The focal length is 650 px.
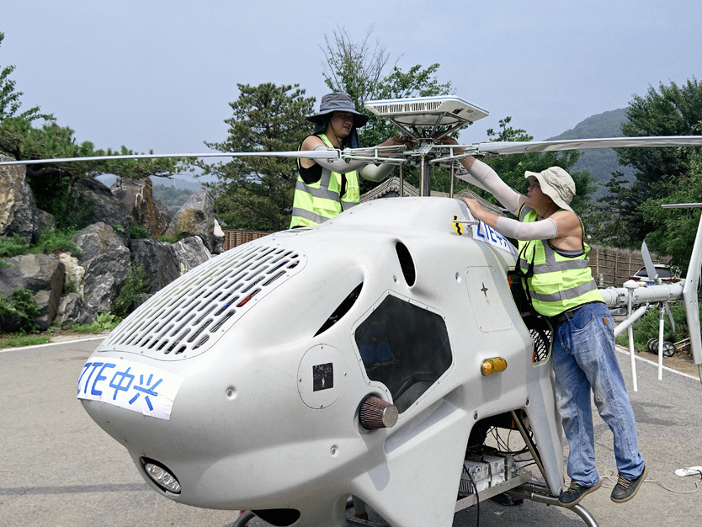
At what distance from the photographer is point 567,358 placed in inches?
165

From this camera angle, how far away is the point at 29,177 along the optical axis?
16919mm

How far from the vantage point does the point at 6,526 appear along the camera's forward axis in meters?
4.65

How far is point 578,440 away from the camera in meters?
4.14

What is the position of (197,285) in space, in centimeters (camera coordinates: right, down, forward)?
(-75, 11, 320)

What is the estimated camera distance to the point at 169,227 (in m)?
22.3

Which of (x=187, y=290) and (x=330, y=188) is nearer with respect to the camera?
(x=187, y=290)

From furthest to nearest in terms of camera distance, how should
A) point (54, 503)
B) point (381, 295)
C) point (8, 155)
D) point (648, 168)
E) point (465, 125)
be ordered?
1. point (648, 168)
2. point (8, 155)
3. point (54, 503)
4. point (465, 125)
5. point (381, 295)

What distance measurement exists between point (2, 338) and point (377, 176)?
35.8ft

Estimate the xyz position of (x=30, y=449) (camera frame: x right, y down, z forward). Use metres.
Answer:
(-3.13, 1.82, 6.38)

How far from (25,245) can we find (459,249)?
13.8 meters

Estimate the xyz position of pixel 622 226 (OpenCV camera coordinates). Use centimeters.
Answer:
(1606, -217, 3772)

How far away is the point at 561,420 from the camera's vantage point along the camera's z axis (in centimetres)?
430

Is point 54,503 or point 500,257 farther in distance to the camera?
point 54,503

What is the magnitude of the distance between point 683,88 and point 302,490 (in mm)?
40028

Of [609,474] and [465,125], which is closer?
[465,125]

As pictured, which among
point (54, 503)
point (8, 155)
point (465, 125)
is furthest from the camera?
point (8, 155)

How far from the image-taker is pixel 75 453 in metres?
6.30

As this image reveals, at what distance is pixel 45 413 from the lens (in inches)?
301

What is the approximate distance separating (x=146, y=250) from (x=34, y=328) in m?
5.03

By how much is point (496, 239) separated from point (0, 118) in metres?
15.9

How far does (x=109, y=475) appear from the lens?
576 centimetres

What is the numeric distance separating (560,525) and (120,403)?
345cm
